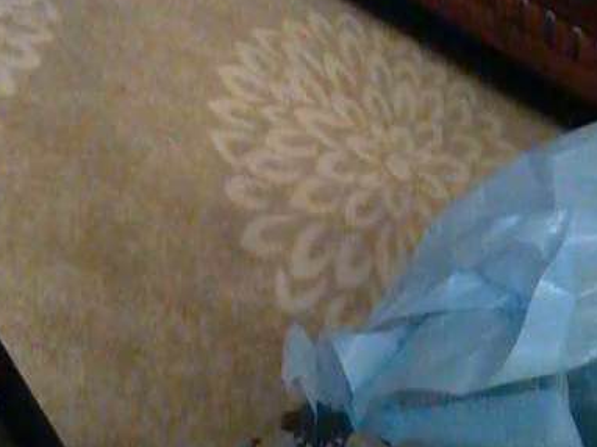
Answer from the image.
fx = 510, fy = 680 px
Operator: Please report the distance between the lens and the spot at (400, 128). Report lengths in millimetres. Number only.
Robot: 655
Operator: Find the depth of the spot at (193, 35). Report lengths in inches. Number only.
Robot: 23.8
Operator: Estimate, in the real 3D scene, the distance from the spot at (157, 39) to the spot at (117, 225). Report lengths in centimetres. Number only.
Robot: 21.1
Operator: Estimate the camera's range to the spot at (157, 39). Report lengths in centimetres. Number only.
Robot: 57.9
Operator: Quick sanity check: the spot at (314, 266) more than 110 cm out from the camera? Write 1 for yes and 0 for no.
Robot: 0
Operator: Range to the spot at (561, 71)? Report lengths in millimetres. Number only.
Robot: 669
